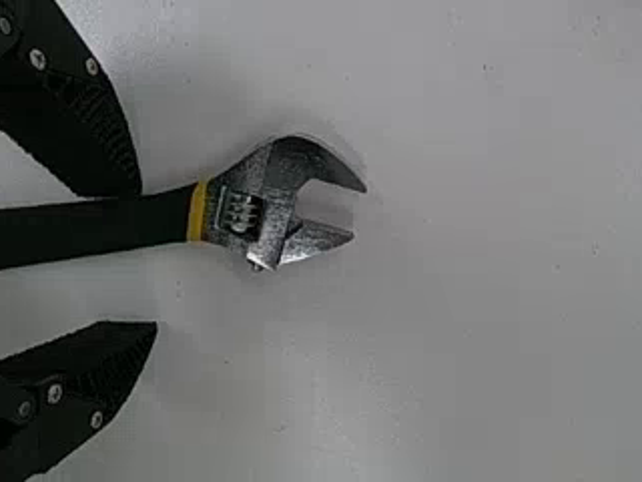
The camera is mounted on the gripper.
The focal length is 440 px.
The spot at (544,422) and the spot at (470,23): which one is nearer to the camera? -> The spot at (470,23).
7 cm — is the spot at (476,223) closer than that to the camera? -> No.
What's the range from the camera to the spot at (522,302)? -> 17.7 cm.
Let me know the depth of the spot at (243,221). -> 15.7 cm.
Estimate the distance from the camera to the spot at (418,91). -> 16.0 cm.
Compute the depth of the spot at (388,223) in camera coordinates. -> 17.0 cm.
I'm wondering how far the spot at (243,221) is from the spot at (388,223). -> 5.6 cm.
